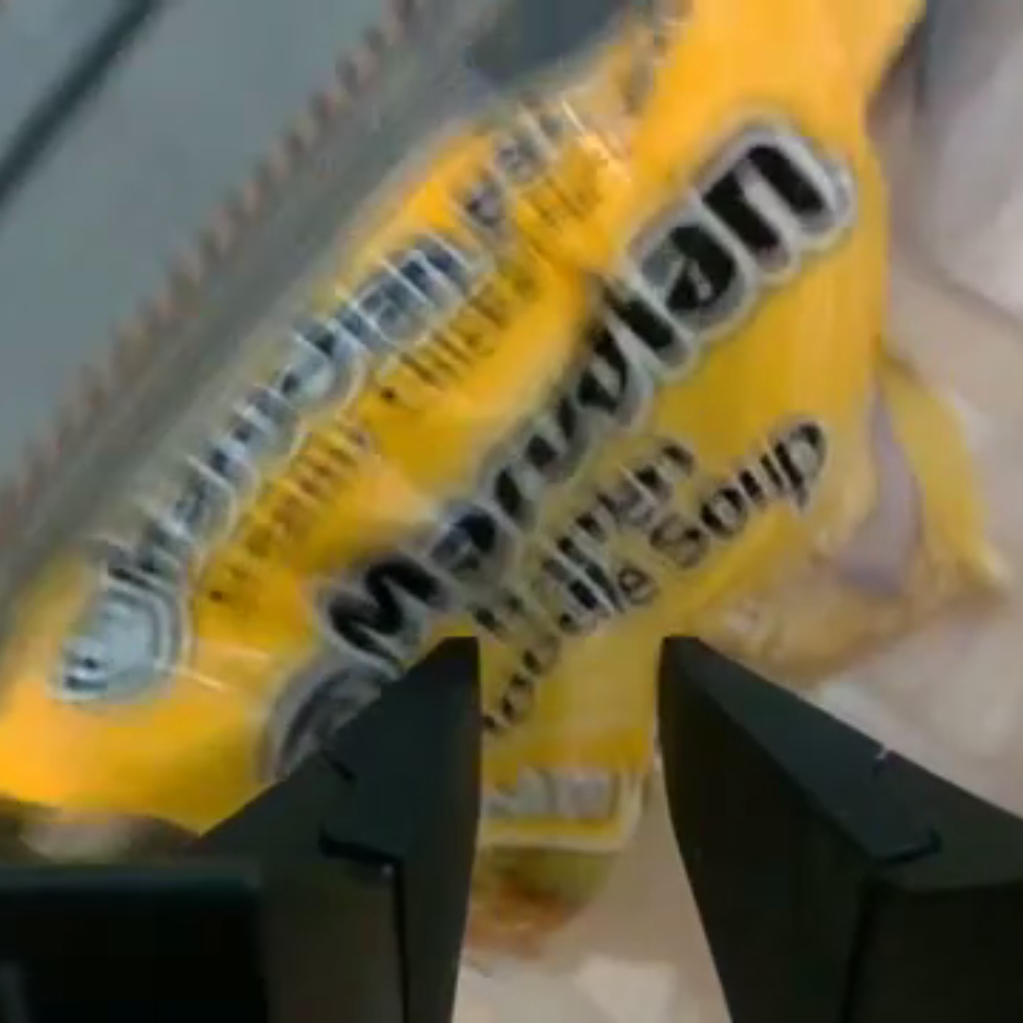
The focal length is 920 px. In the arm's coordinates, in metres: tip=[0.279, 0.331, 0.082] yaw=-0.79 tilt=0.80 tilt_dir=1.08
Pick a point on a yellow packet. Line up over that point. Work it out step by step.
Yellow packet: pixel (501, 484)
Going straight down, the gripper lands at: (584, 699)
Gap right in the image ≈ -0.004 m
Gap up in the image ≈ 0.021 m
Image right, in the arm's axes = (cos(yaw), sin(yaw)) = (cos(-0.79), sin(-0.79)) = (0.704, -0.710)
Image up, in the arm's axes = (-sin(yaw), cos(yaw)) = (0.710, 0.704)
Move = gap right × image right + gap up × image up = -0.004 × (0.704, -0.710) + 0.021 × (0.710, 0.704) = (0.012, 0.018) m
Goal = tip + move = (0.279, 0.331) + (0.012, 0.018) = (0.291, 0.349) m
Distance to move = √(0.012² + 0.018²) = 0.022 m
Lined up already (within 0.02 m)? 0.022 ≥ 0.02, so no
